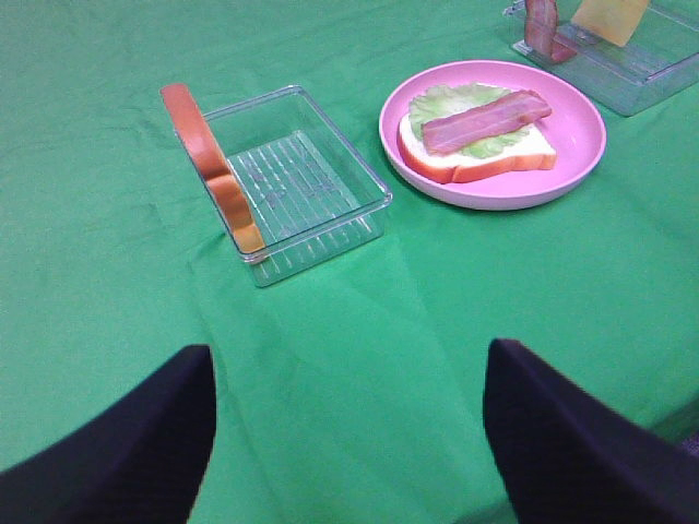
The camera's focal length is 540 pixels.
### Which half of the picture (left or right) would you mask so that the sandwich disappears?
Right

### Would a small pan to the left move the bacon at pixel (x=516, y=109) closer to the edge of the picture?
Yes

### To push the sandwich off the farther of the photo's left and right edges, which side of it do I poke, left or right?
Right

